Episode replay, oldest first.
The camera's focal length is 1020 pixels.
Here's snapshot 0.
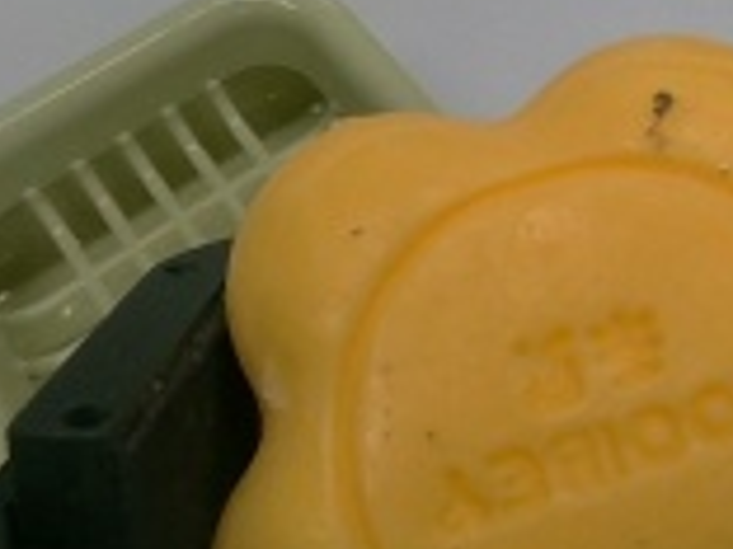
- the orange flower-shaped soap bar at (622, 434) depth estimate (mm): 65
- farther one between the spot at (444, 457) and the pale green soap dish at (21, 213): pale green soap dish at (21, 213)
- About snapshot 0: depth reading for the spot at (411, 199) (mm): 72
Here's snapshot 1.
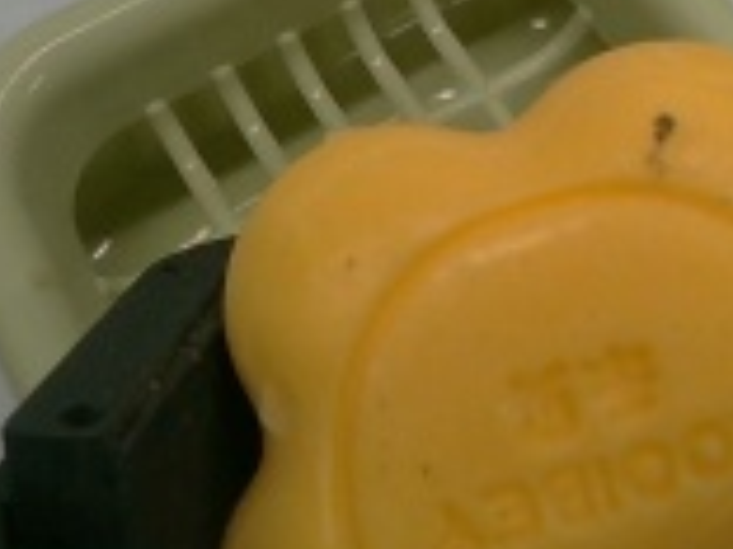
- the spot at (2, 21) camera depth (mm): 152
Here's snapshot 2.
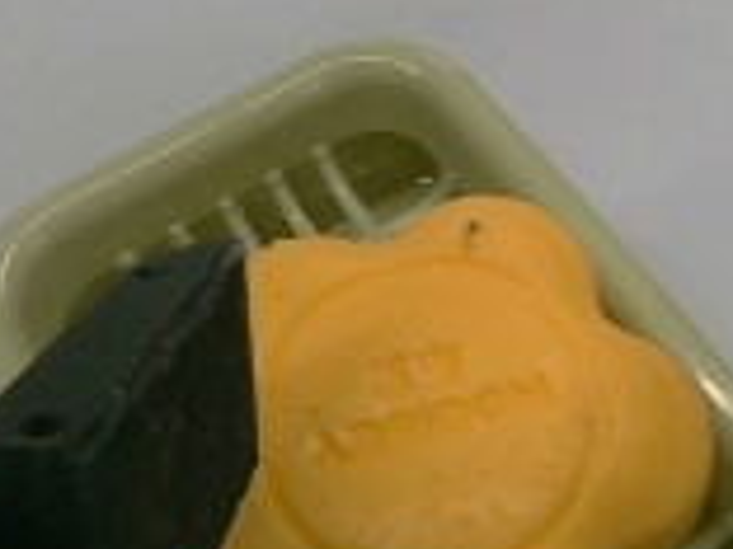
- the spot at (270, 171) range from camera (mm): 166
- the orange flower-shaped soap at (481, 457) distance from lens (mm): 109
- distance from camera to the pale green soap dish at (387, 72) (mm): 162
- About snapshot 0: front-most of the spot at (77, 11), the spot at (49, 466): spot at (49, 466)
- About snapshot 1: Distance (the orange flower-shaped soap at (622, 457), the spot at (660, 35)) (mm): 67
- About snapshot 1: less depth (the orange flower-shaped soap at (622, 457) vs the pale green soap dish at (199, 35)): orange flower-shaped soap
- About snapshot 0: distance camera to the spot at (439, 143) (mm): 75
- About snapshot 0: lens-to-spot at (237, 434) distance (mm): 85
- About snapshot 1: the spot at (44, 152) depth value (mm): 115
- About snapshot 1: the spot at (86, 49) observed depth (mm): 115
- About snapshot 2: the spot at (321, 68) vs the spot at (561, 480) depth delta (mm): 55
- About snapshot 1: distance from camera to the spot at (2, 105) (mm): 112
